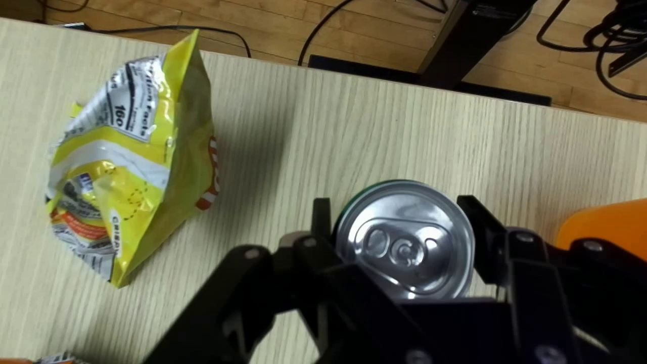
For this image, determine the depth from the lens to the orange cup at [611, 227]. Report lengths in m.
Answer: About 0.195 m.
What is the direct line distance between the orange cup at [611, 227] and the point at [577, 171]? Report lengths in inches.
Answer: About 3.0 in.
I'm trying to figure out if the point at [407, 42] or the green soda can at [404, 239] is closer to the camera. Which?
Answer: The green soda can at [404, 239].
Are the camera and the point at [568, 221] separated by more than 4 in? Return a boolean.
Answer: True
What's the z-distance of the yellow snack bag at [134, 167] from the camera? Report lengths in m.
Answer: About 0.186 m.
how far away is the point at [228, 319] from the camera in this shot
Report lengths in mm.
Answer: About 90 mm.
